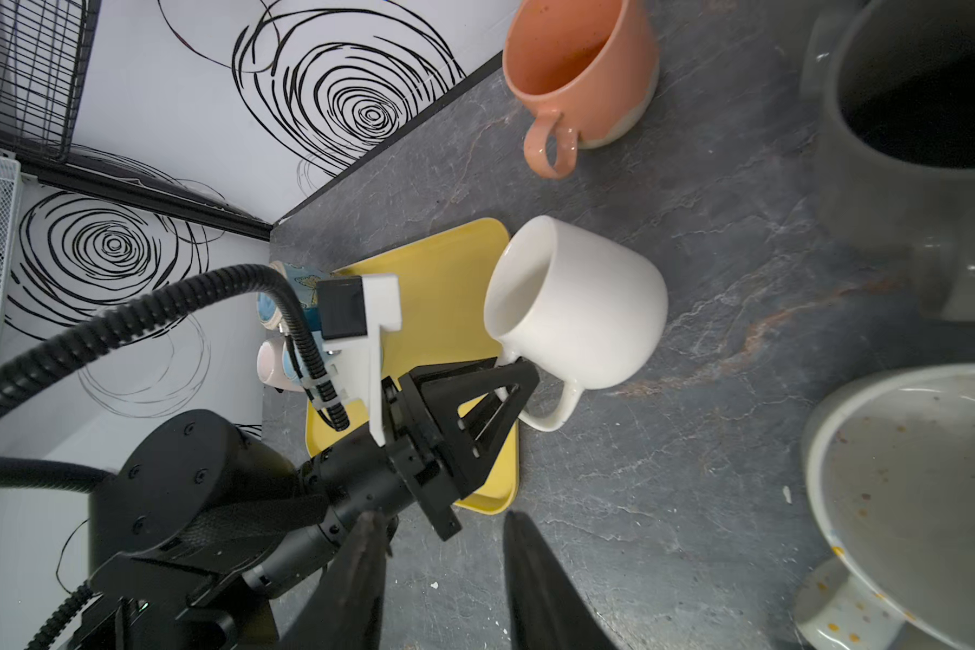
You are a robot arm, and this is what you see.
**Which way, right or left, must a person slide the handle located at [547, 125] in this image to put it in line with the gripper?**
left

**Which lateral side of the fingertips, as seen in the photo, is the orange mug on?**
right

